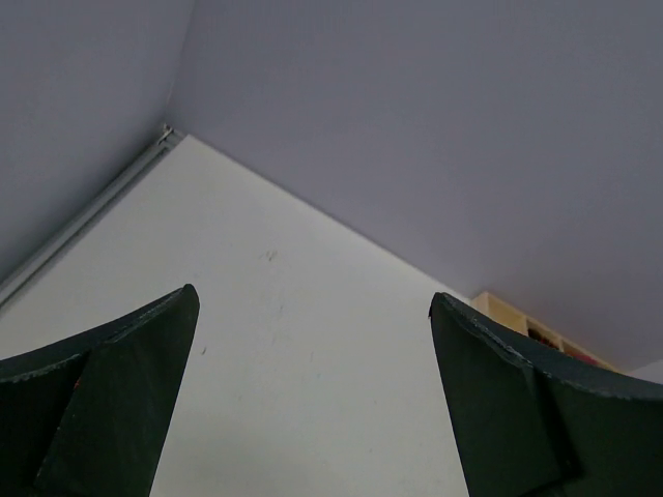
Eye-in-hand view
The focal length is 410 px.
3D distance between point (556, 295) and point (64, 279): 90.0 centimetres
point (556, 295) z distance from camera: 86.5 centimetres
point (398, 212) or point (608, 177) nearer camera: point (608, 177)
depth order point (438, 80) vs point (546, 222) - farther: point (546, 222)
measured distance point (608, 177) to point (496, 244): 22.1 centimetres
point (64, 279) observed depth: 51.5 centimetres
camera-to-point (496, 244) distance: 80.8 centimetres
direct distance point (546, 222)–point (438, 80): 33.9 centimetres
